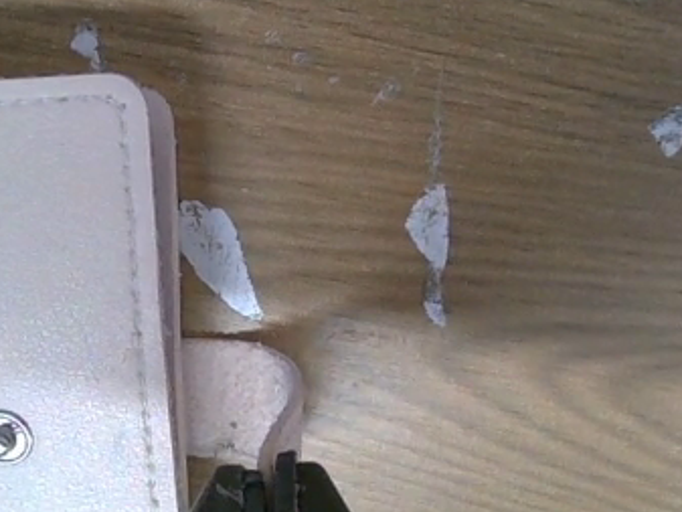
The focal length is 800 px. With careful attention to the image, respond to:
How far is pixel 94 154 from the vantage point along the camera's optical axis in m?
0.101

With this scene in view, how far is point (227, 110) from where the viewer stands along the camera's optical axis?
11.8 cm

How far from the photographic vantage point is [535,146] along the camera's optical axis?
11.8 cm

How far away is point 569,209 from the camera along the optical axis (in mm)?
121

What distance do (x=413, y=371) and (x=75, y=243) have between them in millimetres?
58

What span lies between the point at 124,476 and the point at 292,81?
6.3cm

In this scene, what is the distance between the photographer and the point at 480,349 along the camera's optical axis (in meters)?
0.128

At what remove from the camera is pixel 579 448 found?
0.133 metres

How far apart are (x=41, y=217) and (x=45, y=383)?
0.024 metres

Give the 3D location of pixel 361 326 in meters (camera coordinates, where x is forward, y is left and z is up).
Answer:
(0.128, -0.003, -0.011)

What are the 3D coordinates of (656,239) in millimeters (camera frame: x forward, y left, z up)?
(122, -47, 2)

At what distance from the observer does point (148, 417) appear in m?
0.111

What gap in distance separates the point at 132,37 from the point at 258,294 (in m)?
0.044

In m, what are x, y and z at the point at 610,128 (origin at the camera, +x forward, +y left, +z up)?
(0.117, -0.038, 0.018)

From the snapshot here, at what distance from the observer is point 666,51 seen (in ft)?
0.372

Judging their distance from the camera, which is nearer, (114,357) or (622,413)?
(114,357)

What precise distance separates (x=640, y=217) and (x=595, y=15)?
0.030 metres

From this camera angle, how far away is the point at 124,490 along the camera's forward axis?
115 millimetres
